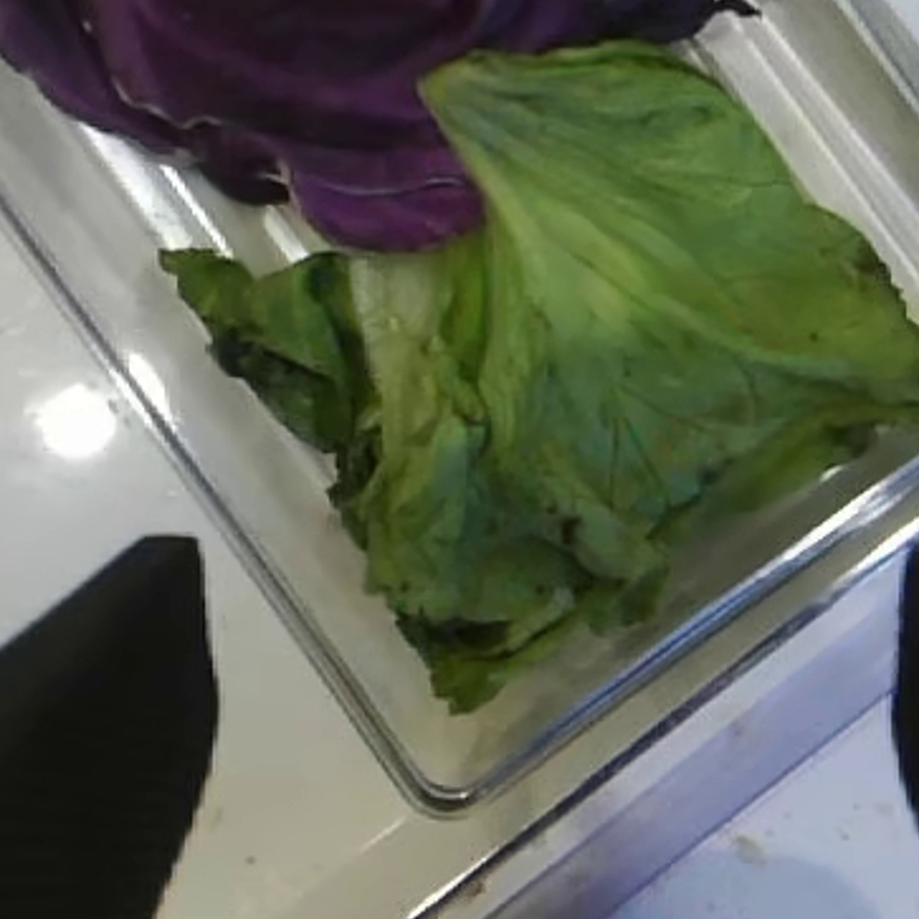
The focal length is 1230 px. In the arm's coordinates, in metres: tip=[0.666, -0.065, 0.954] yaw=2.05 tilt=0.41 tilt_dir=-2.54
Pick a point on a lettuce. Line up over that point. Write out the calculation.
Lettuce: at (545, 398)
Where the gripper would land: (577, 503)
Gap right in the image ≈ -0.006 m
Gap up in the image ≈ 0.017 m
Image right, in the arm's axes = (cos(yaw), sin(yaw)) = (cos(2.05), sin(2.05)) = (-0.461, 0.887)
Image up, in the arm's axes = (-sin(yaw), cos(yaw)) = (-0.887, -0.461)
Move = gap right × image right + gap up × image up = -0.006 × (-0.461, 0.887) + 0.017 × (-0.887, -0.461) = (-0.012, -0.013) m
Goal = tip + move = (0.666, -0.065) + (-0.012, -0.013) = (0.654, -0.078) m
Distance to move = √((-0.012)² + (-0.013)²) = 0.018 m
Already lined up (within 0.02 m)? 0.018 < 0.02, so yes
